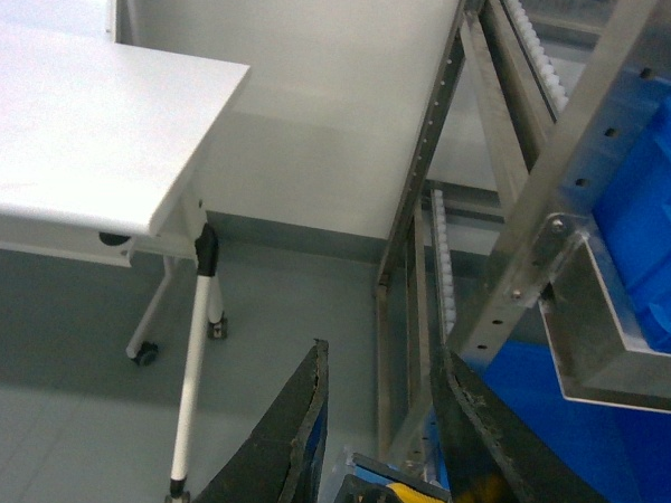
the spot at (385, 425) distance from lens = 103.8 cm
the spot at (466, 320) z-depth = 58.0 cm
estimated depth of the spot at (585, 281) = 42.0 cm
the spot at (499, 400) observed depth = 8.1 cm
